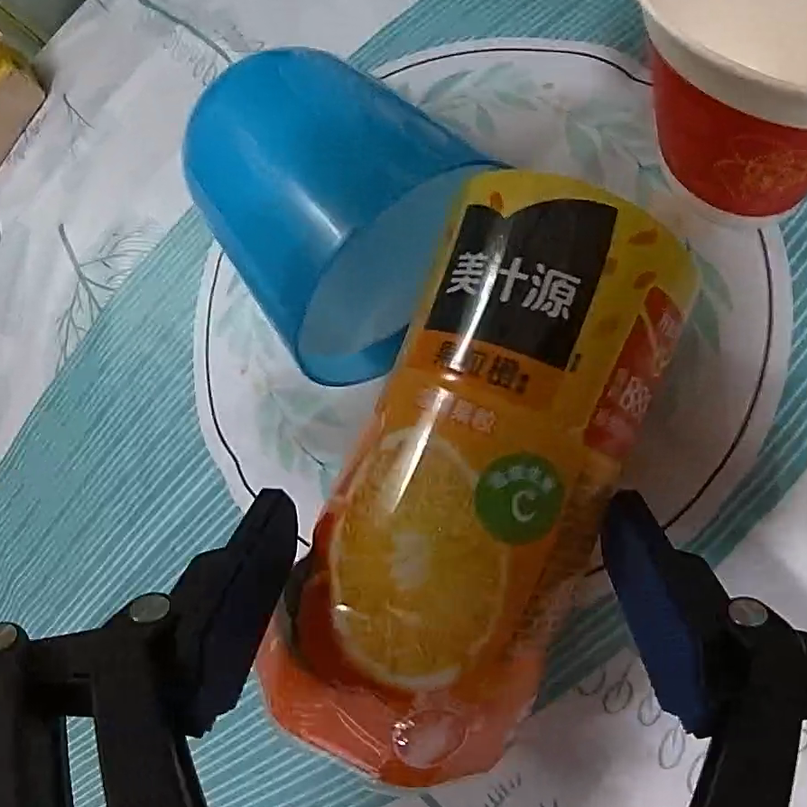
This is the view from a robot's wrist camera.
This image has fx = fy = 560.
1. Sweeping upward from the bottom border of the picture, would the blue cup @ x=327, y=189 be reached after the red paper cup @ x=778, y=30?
No
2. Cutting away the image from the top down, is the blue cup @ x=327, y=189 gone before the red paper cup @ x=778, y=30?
No
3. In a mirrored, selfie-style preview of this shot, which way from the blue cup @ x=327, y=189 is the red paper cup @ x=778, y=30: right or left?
Left
